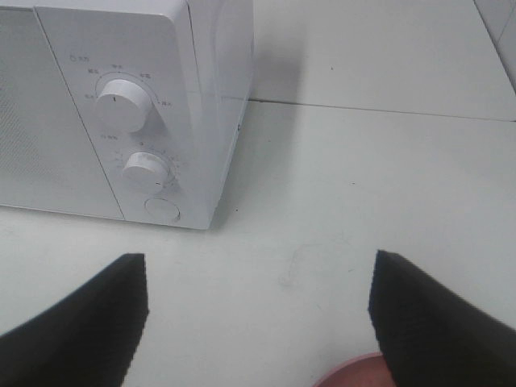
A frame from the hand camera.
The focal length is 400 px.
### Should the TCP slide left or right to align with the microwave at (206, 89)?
left

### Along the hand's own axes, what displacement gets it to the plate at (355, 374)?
8.2 cm to the right, then 19.3 cm down, then 14.6 cm forward

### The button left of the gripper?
yep

